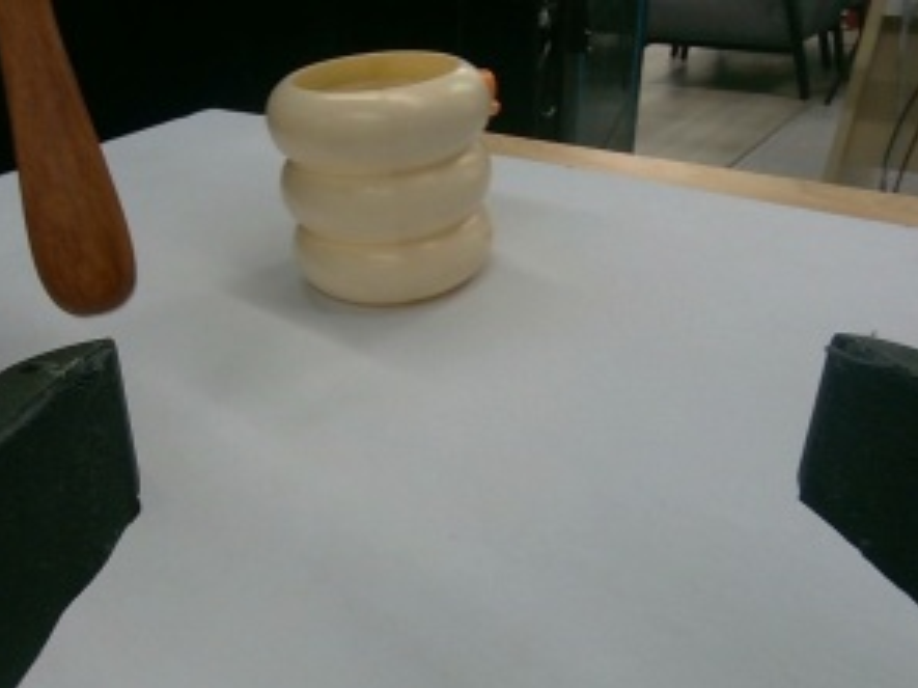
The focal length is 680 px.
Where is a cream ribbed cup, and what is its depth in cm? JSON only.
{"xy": [390, 175], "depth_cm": 29.3}
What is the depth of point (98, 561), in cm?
8.1
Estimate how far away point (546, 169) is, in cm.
47.1
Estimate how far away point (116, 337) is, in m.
0.327
